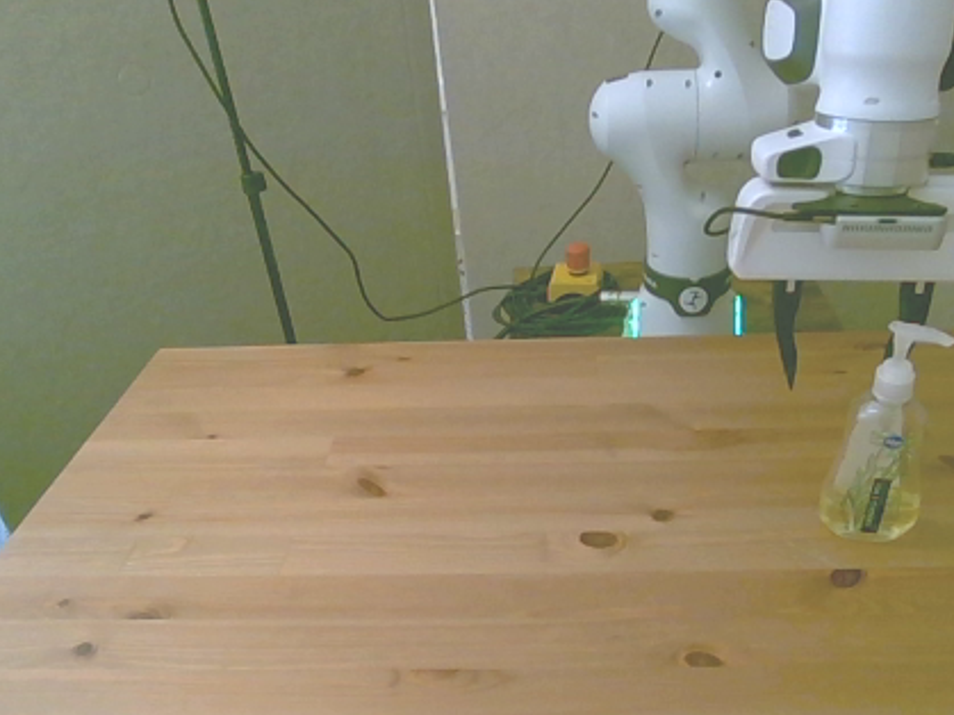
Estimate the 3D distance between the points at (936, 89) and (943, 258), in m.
0.127
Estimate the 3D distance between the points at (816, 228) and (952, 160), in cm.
10.8
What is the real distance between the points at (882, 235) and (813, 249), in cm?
5.1
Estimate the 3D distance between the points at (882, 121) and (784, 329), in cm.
17.4
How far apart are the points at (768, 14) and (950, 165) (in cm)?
18.2
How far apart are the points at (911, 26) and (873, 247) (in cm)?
16.0
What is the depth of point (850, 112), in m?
0.629
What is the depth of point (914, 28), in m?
0.592
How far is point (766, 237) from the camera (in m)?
0.689
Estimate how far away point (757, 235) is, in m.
0.689
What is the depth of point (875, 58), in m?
0.605
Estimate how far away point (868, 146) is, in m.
0.630
